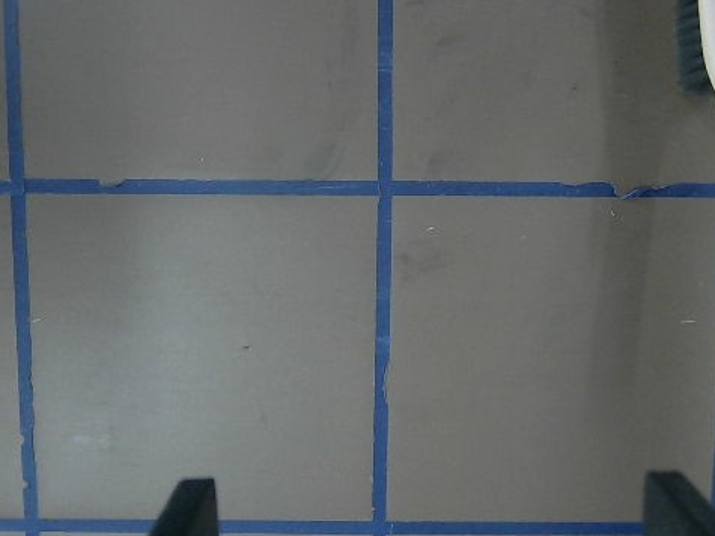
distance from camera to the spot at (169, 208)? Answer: 471mm
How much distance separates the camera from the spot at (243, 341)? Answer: 484mm
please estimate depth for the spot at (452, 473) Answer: 496mm
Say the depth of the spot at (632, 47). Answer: 445mm
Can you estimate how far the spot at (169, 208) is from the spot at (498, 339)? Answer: 241mm
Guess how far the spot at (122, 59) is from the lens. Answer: 455mm
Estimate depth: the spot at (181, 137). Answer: 463mm
